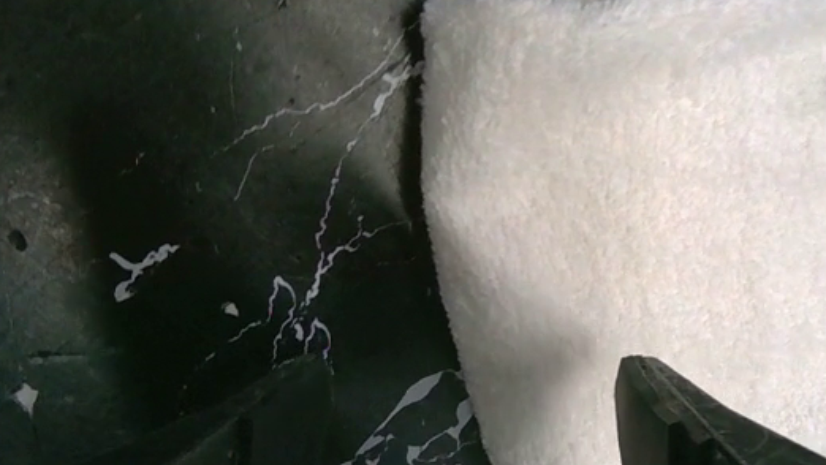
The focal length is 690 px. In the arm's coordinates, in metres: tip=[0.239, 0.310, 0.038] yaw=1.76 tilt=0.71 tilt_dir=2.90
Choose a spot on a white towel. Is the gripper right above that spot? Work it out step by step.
White towel: at (803, 163)
Spot straight below the gripper: (454, 351)
Gap right in the image ~ 0.095 m
Gap up in the image ~ 0.042 m
Image right, in the arm's axes = (cos(yaw), sin(yaw)) = (cos(1.76), sin(1.76)) = (-0.188, 0.982)
Image up, in the arm's axes = (-sin(yaw), cos(yaw)) = (-0.982, -0.188)
Move = gap right * image right + gap up * image up = 0.095 * (-0.188, 0.982) + 0.042 * (-0.982, -0.188) = (-0.059, 0.085) m
New position = tip + move = (0.239, 0.310) + (-0.059, 0.085) = (0.180, 0.395) m
Distance to move = sqrt((-0.059)**2 + 0.085**2) = 0.103 m
Lined up (within 0.02 m)? 0.103 >= 0.02, so no
